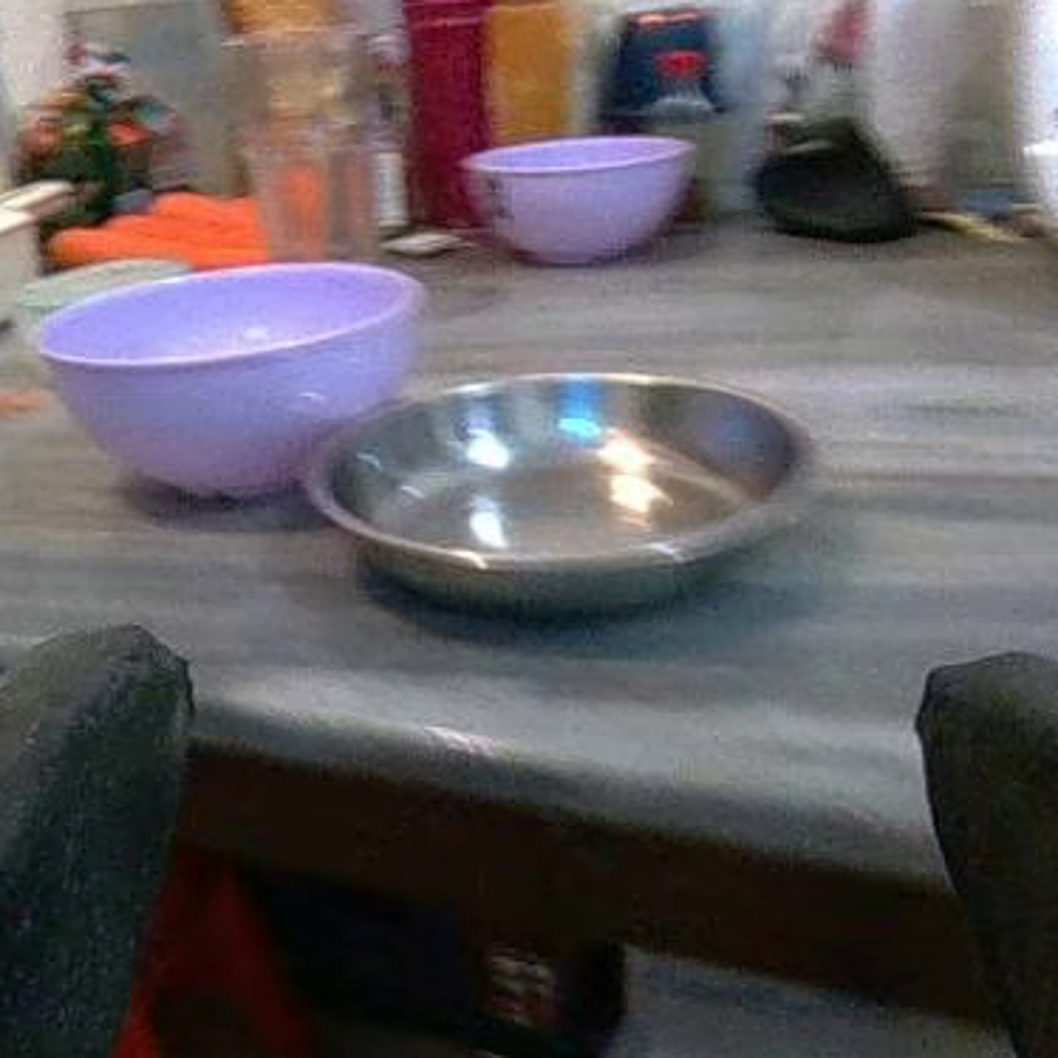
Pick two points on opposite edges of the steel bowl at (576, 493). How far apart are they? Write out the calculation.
Actual size ≈ 14.2 cm
Edges: (306, 493), (810, 493)
Apparent size = 810 - 306 = 504 px
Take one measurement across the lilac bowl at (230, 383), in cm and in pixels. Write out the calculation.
Actual size ≈ 11.9 cm
Edges: (62, 403), (410, 362)
Apparent size = sqrt((410 - 62)^2 + (403 - 362)^2) = 350 px
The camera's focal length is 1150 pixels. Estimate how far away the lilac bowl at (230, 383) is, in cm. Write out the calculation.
Distance from the camera = focal length * actual size / apparent size = 1150 * 11.9 / 350 = 39.1 cm
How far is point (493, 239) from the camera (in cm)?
80.1
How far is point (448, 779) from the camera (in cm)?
27.9
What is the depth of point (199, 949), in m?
0.82
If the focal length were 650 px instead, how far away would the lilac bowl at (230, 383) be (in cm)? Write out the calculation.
Distance from the camera = focal length * actual size / apparent size = 650 * 11.9 / 350 = 22.1 cm
